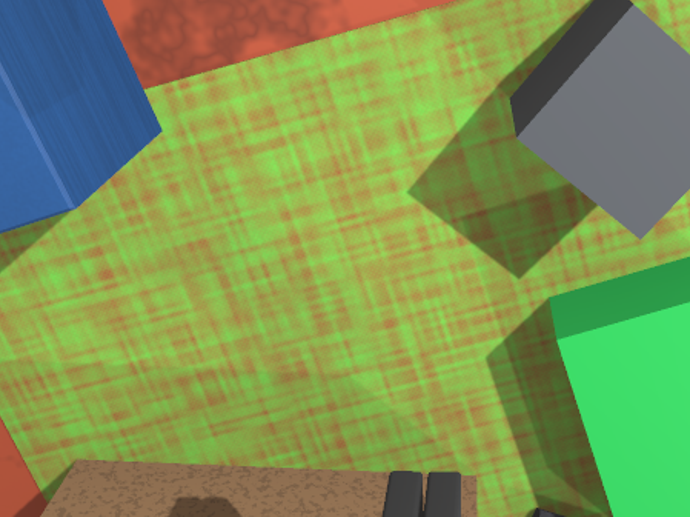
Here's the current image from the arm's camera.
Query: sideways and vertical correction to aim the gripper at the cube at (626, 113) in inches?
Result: Just 1.4 inches to the right and 2.0 inches up.
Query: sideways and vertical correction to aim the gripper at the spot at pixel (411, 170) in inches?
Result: Just 0.3 inches to the left and 1.2 inches up.
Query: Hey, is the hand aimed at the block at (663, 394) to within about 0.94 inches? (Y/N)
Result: N
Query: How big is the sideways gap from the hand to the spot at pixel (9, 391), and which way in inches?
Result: Should be 4.4 inches to the left.
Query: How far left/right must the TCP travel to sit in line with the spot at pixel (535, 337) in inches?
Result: My estimate is 0.8 inches to the right.
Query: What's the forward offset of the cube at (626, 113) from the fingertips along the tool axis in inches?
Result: 2.2 inches ahead.
